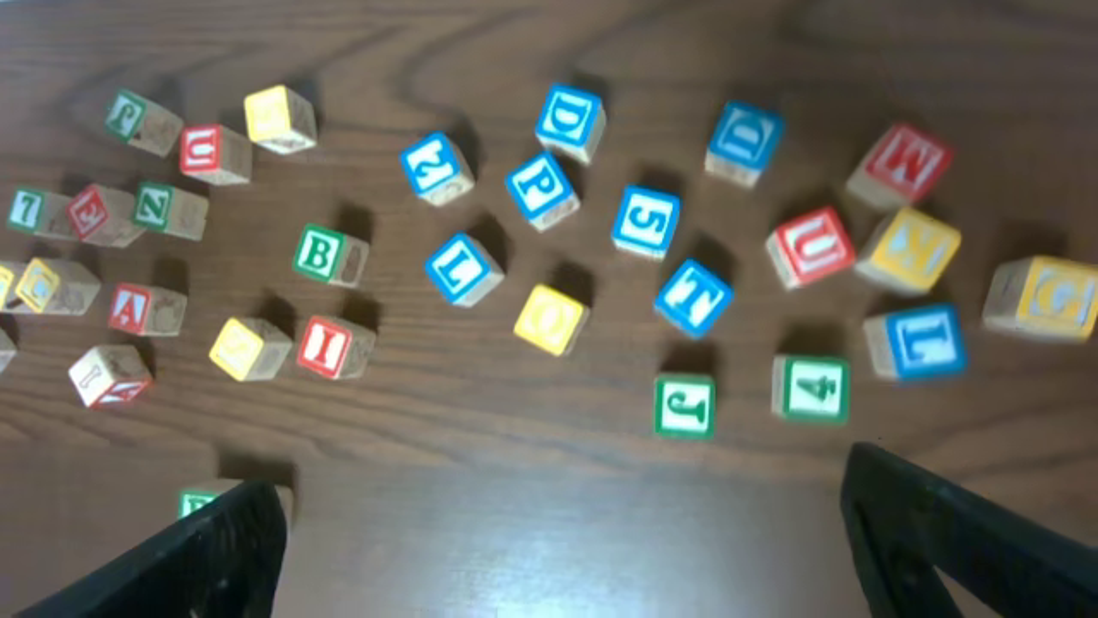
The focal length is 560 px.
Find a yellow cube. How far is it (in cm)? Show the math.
Pixel: (555, 315)
Edges: (525, 307), (577, 333)
Size in pixels = sqrt((577 - 525)**2 + (333 - 307)**2) = 58 px
True size ~ 3.2 cm
Distance = focal length * true size / size in pixels = 560 * 3.2 / 58 = 30.9 cm
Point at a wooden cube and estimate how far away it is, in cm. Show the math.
Pixel: (108, 375)
Edges: (96, 347), (123, 401)
Size in pixels = sqrt((123 - 96)**2 + (401 - 347)**2) = 60 px
True size ~ 4.2 cm
Distance = focal length * true size / size in pixels = 560 * 4.2 / 60 = 39.2 cm
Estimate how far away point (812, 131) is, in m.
0.310
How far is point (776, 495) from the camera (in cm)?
30.1
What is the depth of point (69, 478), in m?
0.401
